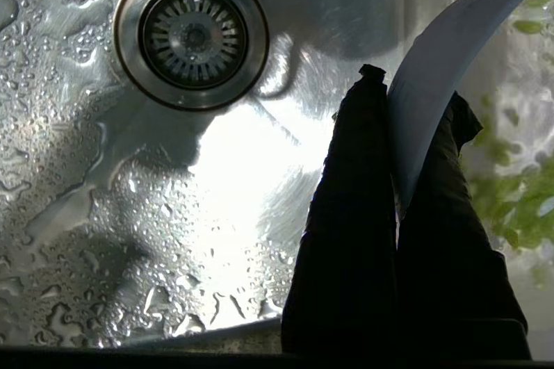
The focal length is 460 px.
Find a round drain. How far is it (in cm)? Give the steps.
Pixel: (190, 26)
Edge pixels: (116, 36), (267, 36)
Size in pixels = 267 - 116 = 151 px
Actual size: about 11.6 cm
Depth = focal length * actual size / size in pixels = 460 * 11.6 / 151 = 35.3 cm
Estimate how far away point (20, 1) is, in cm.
32.5
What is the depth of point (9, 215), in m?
0.357
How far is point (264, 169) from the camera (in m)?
0.406
